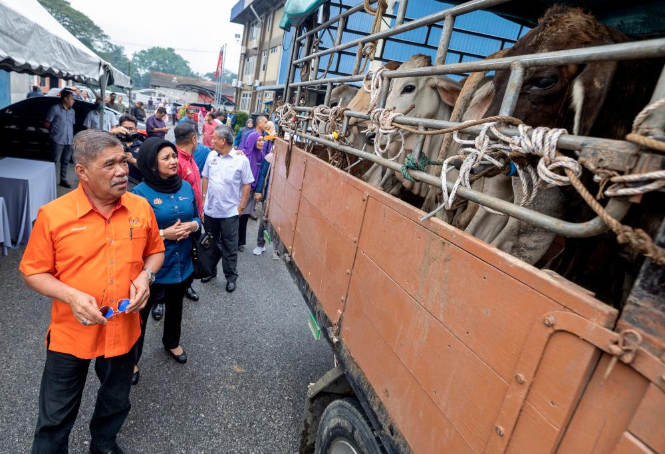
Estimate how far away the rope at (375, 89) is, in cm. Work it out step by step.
Opposite edges: (381, 66), (368, 112)
Actual size ~ 26.1 cm
Apparent size = sqrt((381 - 368)**2 + (112 - 66)**2) = 48 px
Focal length ~ 360 px
Distance = focal length * actual size / apparent size = 360 * 26.1 / 48 = 195.8 cm
